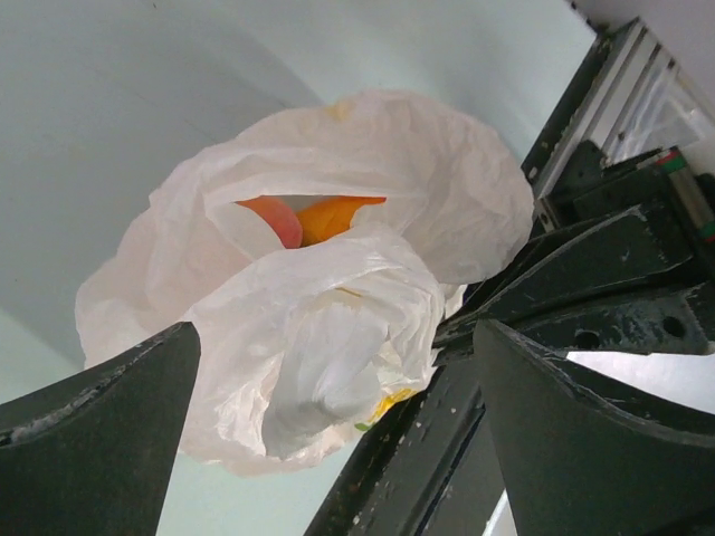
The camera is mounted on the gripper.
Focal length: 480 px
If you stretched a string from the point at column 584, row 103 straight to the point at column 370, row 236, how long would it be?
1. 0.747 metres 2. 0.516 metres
2.
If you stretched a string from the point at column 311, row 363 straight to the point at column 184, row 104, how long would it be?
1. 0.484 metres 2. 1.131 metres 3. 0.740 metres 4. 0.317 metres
4.
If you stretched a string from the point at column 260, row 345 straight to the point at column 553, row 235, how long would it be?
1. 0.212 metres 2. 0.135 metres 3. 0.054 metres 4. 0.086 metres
2.
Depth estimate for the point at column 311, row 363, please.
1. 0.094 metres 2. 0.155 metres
2.
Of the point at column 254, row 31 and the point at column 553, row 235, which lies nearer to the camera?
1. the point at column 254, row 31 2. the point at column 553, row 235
2.
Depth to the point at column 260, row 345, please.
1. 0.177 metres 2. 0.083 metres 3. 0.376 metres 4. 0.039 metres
1.
